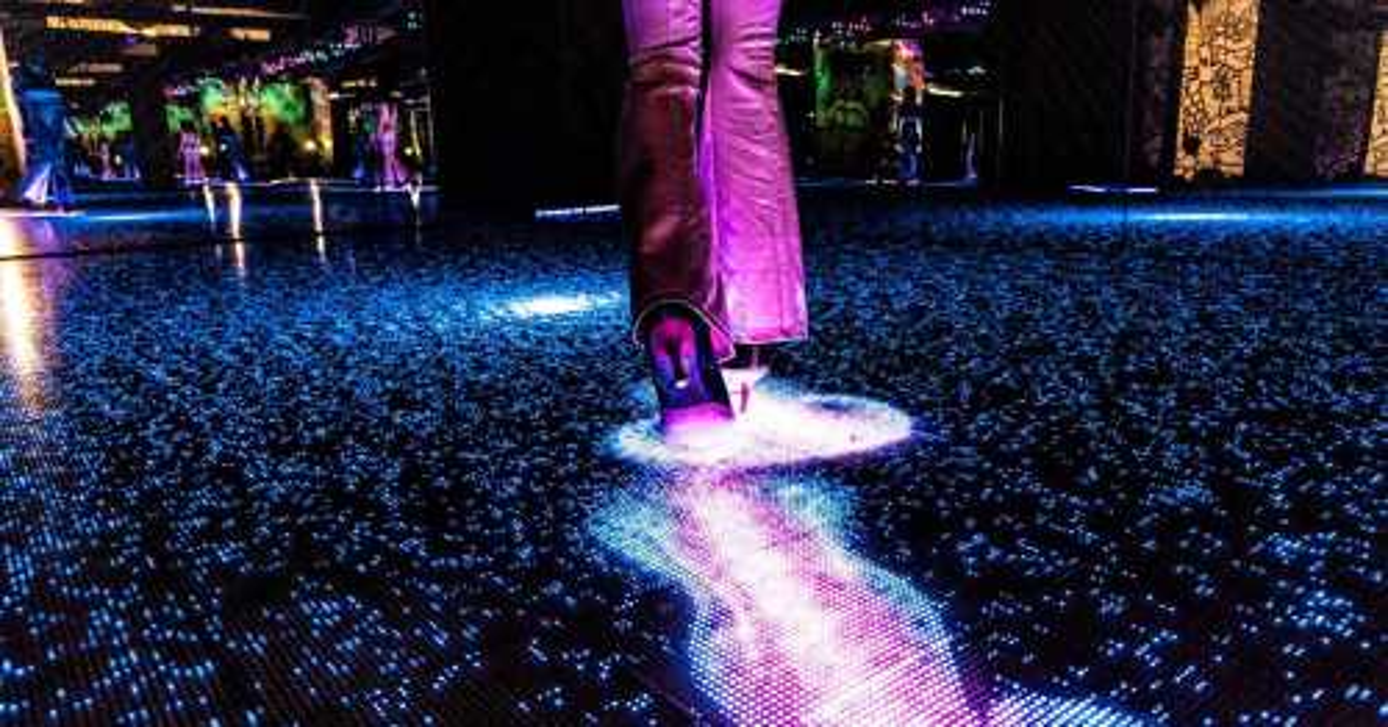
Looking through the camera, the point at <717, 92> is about 4.8 feet away.
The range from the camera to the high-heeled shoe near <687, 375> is 4.6 feet.
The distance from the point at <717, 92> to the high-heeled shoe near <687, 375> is 1.3 feet.
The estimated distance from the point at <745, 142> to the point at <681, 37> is 0.6 feet.
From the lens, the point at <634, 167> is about 4.6 feet away.
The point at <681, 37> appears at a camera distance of 4.6 feet.
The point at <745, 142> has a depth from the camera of 4.8 feet.
